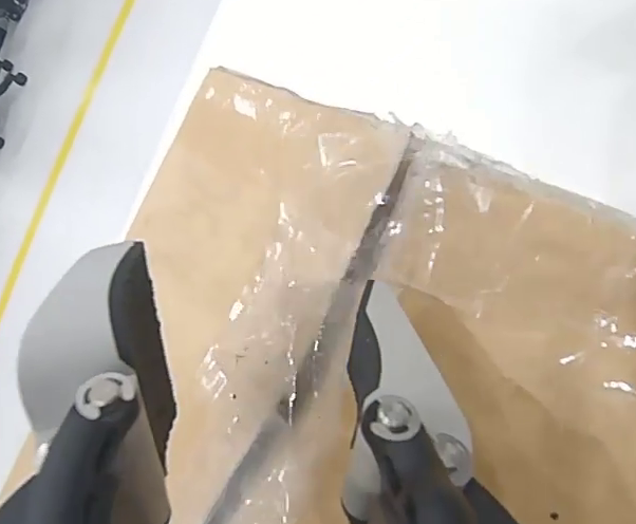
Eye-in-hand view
(1) Is the spot at (126, 73) less than 0.9 m out from the lens?
Solution: no
(2) Please identify which of the spot at (21, 226) and the spot at (68, 6) is nearest the camera.
Solution: spot at (21, 226)
(3) Distance from camera to the spot at (163, 219): does it exceed 0.085 m?
Solution: yes
